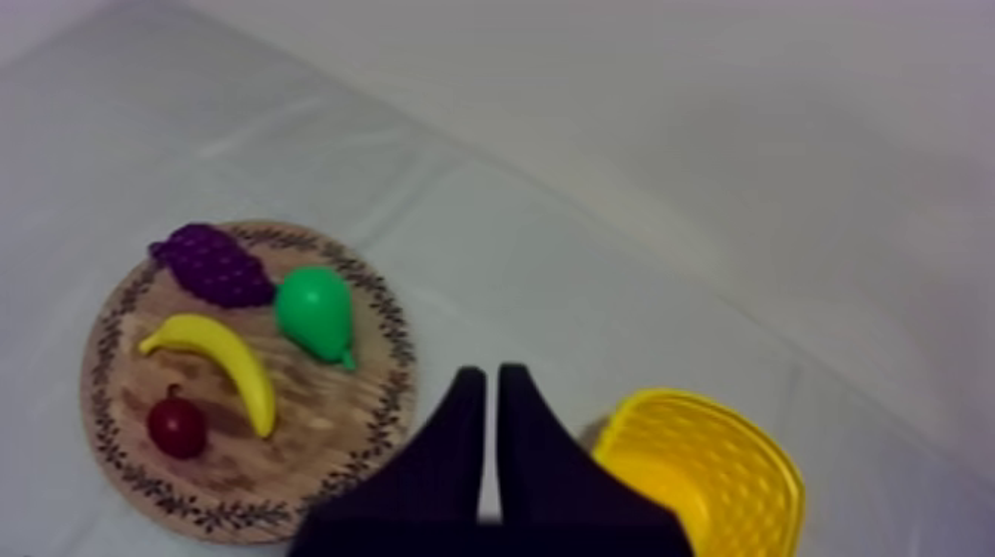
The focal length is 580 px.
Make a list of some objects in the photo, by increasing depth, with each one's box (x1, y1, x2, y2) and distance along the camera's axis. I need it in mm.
1. red toy cherry: [147, 385, 207, 459], 371 mm
2. yellow toy banana: [138, 314, 275, 438], 422 mm
3. green toy pear: [275, 267, 357, 370], 437 mm
4. round wooden board: [80, 221, 415, 544], 437 mm
5. purple toy grapes: [150, 224, 275, 308], 440 mm
6. yellow plastic basket: [594, 390, 804, 557], 449 mm

